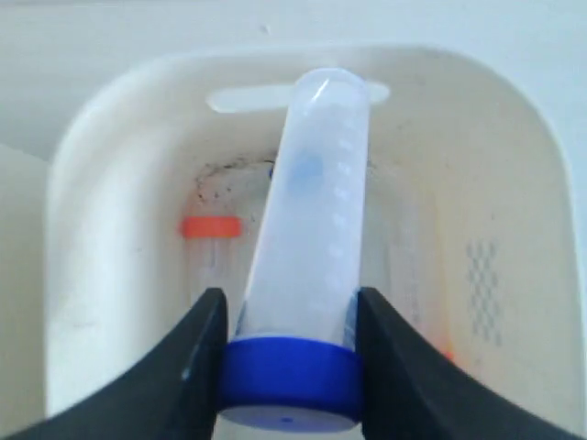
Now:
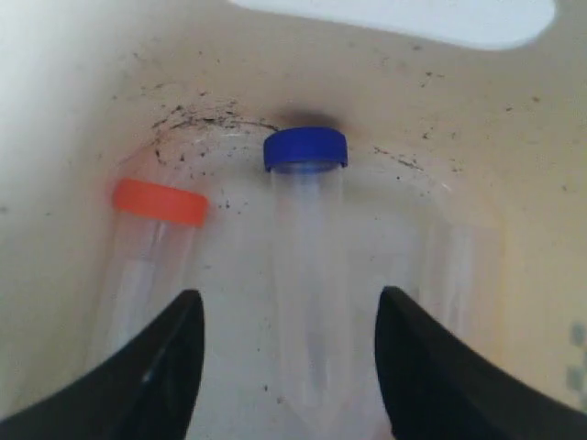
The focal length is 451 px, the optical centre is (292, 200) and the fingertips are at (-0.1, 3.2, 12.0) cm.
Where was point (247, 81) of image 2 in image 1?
[245, 142]
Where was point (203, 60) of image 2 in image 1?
[211, 141]
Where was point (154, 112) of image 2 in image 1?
[193, 173]
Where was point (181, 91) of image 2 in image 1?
[207, 156]
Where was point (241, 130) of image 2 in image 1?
[251, 167]
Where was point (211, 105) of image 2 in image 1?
[226, 158]
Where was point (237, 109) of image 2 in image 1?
[243, 156]
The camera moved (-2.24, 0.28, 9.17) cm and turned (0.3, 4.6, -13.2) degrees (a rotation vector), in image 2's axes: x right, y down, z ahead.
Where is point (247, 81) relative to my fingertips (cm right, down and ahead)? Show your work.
In image 1: (245, 142)
Lens distortion: small
With the camera's turn undone = (245, 142) rotated by (-0.3, -4.6, 13.2) degrees = (223, 130)
Parallax in y = 130 - 81 = 49 px
Pixels from centre = 130 - 200 = -70 px
Depth = (focal length * move down - pixels from centre * move ahead) / parallax = (451 * 0.28 - (-70) * 9.17) / 49 = (126.28 - (-641.9)) / 49 = 768.18 / 49 = 15.7 cm
Right of the camera = (x - centre x) * depth / focal length = (247 - 292) * 15.7 / 451 = -1.6 cm
Down from the camera = (y - centre y) * depth / focal length = (81 - 200) * 15.7 / 451 = -4.1 cm
Offset = (right, down, depth) - fingertips = (-1.6, -4.1, 15.7) - (-0.1, 3.2, 12.0) = (-1.5, -7.3, 3.7) cm
If I closed now, would that point be between the fingertips? no
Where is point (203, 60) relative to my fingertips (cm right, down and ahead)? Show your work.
In image 1: (211, 141)
Lens distortion: small
With the camera's turn undone = (211, 141) rotated by (-0.3, -4.6, 13.2) degrees = (189, 121)
Parallax in y = 121 - 60 = 61 px
Pixels from centre = 121 - 200 = -79 px
Depth = (focal length * move down - pixels from centre * move ahead) / parallax = (451 * 0.28 - (-79) * 9.17) / 61 = (126.28 - (-724.43)) / 61 = 850.71 / 61 = 13.9 cm
Right of the camera = (x - centre x) * depth / focal length = (203 - 292) * 13.9 / 451 = -2.7 cm
Down from the camera = (y - centre y) * depth / focal length = (60 - 200) * 13.9 / 451 = -4.3 cm
Offset = (right, down, depth) - fingertips = (-2.7, -4.3, 13.9) - (-0.1, 3.2, 12.0) = (-2.6, -7.5, 1.9) cm
If I closed now, would that point be between the fingertips? no
